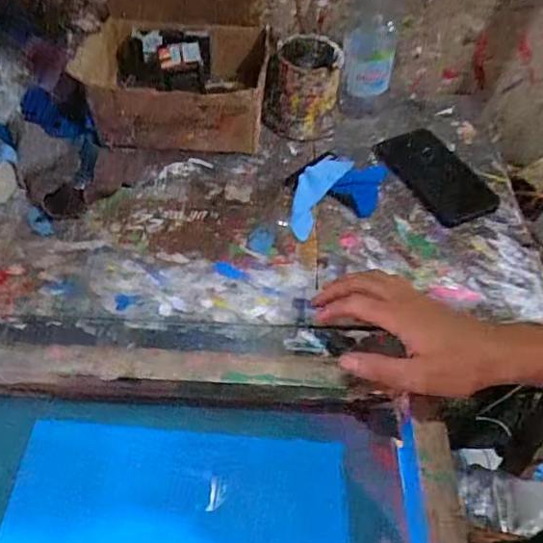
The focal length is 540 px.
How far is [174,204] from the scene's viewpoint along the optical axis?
1.979 feet

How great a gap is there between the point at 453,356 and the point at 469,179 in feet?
0.980

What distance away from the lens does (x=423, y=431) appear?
16.84 inches

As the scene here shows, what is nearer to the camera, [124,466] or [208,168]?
[124,466]

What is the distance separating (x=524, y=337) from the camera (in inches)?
16.39

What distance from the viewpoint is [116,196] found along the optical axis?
0.609 m

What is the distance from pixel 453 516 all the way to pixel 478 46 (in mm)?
595

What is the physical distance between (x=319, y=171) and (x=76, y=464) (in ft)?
1.310

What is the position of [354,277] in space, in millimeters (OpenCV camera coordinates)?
(71, 5, 462)

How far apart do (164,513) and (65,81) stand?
486 millimetres

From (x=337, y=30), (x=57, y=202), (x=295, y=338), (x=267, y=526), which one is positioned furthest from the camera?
(x=337, y=30)

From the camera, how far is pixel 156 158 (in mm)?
645

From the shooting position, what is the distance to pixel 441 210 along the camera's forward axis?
613 mm

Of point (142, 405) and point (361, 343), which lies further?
point (361, 343)

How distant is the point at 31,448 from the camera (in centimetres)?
43.9

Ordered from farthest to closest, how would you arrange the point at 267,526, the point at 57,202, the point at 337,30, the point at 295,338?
1. the point at 337,30
2. the point at 57,202
3. the point at 295,338
4. the point at 267,526

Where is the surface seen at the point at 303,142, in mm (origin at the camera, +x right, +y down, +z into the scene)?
(40, -161, 673)

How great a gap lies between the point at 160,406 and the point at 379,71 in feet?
1.553

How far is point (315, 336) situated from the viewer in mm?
518

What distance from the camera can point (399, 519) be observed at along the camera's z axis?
422mm

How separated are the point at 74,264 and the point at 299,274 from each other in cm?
23.1

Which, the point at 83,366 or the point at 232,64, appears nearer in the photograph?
the point at 83,366

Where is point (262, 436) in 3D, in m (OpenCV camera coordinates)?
(-0.008, 0.140, 0.457)
